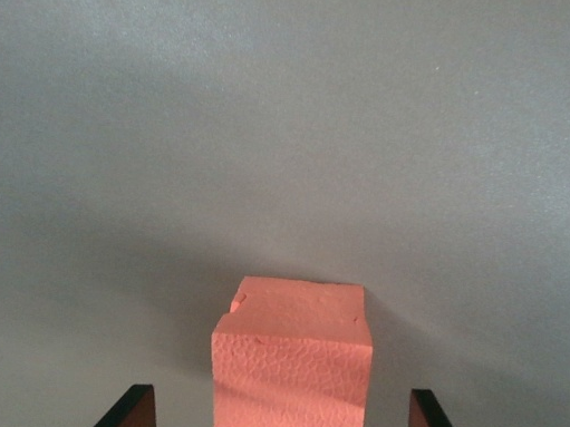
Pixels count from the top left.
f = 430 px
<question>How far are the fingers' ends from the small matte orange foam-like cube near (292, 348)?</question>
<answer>The small matte orange foam-like cube near (292, 348) is 28 mm away.</answer>
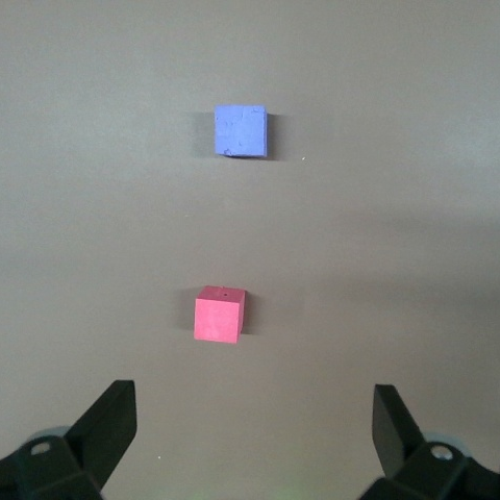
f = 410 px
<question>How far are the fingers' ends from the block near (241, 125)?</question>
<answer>The block near (241, 125) is 399 mm away.</answer>
